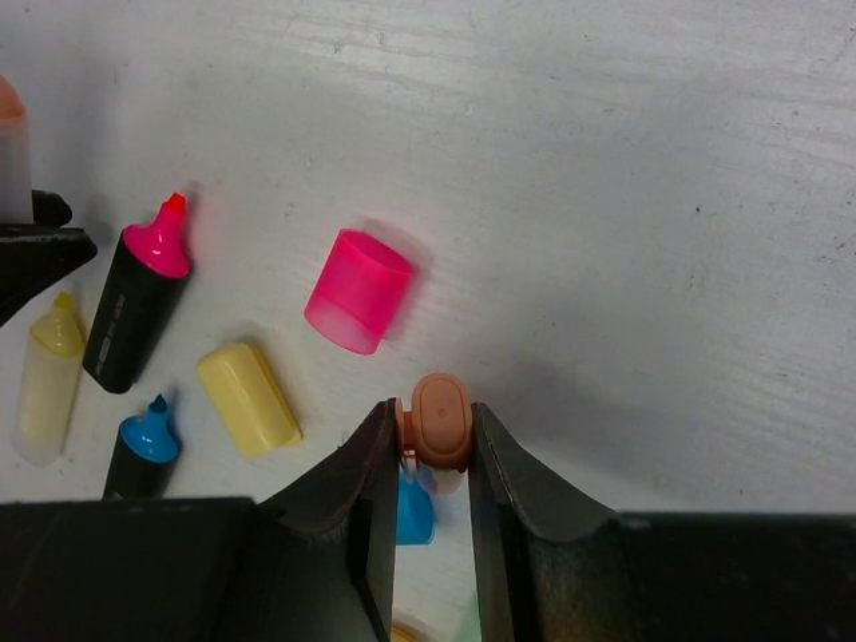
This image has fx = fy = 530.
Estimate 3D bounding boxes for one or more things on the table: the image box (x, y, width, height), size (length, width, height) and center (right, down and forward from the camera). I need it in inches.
yellow cap: [197, 342, 104, 115]; [1.6, 0.8, 0.7]; [-2.4, 1.1, 7.5] in

